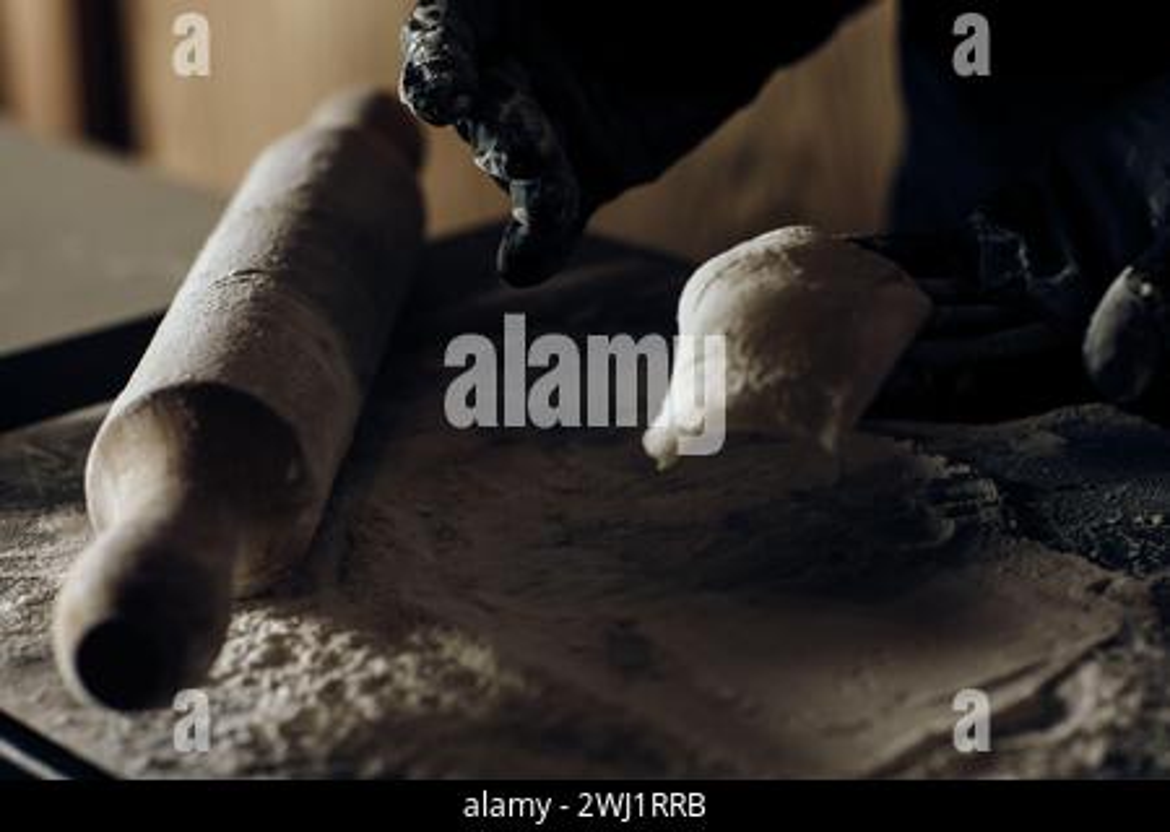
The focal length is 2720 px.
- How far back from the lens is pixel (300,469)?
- 92.9 centimetres
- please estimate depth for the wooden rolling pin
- 92.0 centimetres
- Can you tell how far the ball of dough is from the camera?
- 87.8 centimetres
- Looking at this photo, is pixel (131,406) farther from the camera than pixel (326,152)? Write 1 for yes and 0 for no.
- 0
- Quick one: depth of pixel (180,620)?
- 82.5 centimetres
